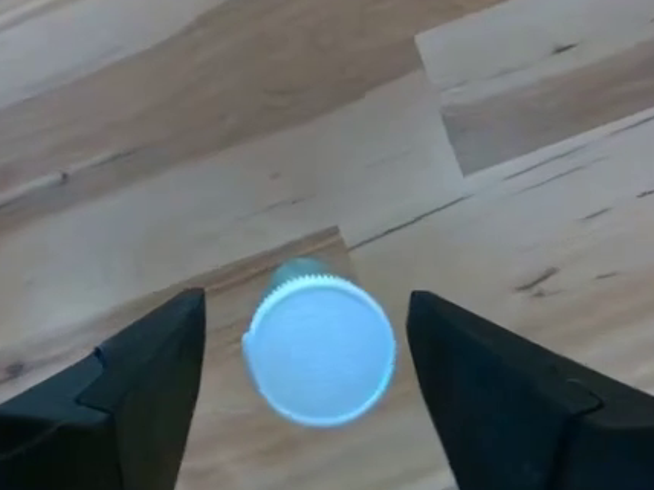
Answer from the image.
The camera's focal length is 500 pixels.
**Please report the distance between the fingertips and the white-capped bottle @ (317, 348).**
The distance from the fingertips to the white-capped bottle @ (317, 348) is 2.2 centimetres.

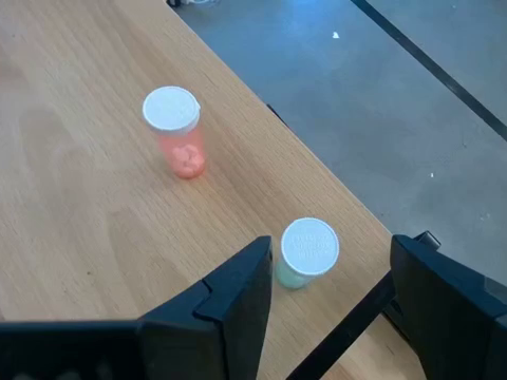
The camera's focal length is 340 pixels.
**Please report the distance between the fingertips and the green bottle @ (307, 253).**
The distance from the fingertips to the green bottle @ (307, 253) is 4.4 centimetres.

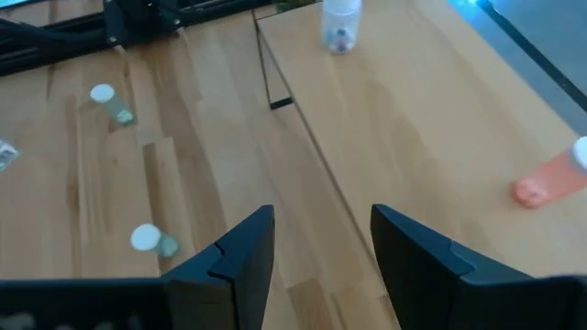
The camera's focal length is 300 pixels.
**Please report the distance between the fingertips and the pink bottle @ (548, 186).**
The distance from the fingertips to the pink bottle @ (548, 186) is 17.4 centimetres.

